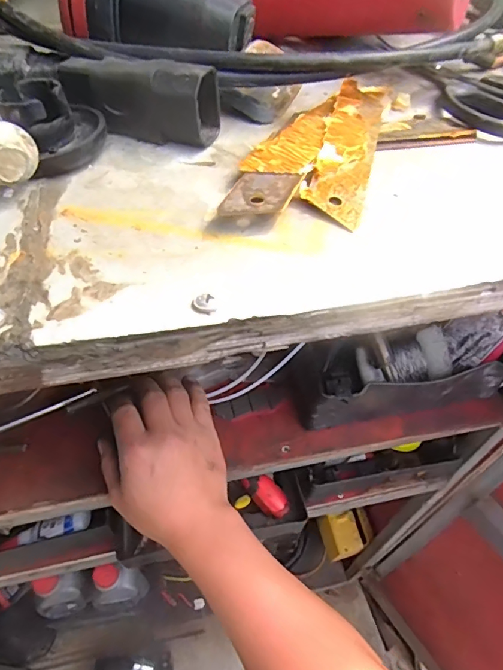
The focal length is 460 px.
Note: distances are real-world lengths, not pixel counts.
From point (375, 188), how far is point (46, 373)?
13.8cm

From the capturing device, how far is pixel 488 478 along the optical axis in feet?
1.947

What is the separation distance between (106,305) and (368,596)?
1.218 metres

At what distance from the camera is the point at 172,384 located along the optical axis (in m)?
0.417

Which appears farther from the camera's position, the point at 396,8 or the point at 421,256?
the point at 396,8

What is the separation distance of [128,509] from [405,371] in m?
0.274

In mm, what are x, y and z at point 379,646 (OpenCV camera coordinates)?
(302, 734, 1075)

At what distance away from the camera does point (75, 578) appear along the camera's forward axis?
86.8 cm

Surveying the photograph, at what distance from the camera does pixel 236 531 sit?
1.171 feet

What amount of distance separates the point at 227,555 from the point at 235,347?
25.2cm

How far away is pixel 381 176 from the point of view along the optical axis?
7.36 inches

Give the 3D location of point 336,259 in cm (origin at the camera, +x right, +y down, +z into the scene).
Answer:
(2.9, -2.6, 15.6)

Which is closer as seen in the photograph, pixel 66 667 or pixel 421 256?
pixel 421 256

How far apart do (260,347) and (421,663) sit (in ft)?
4.210

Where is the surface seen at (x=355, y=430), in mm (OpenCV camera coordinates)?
(102, 94, 448)

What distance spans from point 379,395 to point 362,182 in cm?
26.5

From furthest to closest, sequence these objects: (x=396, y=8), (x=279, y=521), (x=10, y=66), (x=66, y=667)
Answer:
1. (x=66, y=667)
2. (x=279, y=521)
3. (x=396, y=8)
4. (x=10, y=66)

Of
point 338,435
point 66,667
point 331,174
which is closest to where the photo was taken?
point 331,174

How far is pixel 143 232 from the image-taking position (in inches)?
6.41

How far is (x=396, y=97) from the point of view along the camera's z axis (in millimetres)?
231

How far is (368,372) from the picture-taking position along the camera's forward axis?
0.427m

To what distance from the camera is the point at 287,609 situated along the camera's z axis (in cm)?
31.8
